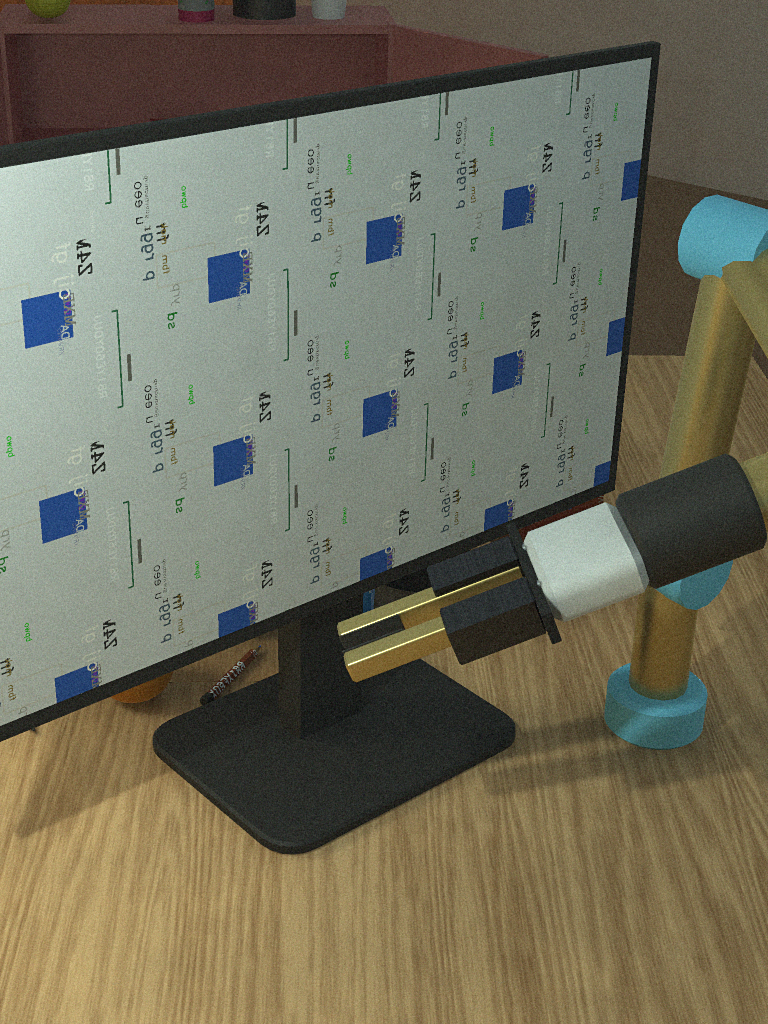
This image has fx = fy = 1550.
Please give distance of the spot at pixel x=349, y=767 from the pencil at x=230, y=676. about 14.5 centimetres
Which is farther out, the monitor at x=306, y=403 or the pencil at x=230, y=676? the pencil
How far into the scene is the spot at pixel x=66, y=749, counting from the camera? about 108.4 centimetres
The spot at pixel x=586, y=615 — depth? about 126.2 centimetres
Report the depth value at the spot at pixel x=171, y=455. about 90.0 centimetres
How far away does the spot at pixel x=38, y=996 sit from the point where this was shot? about 87.7 centimetres
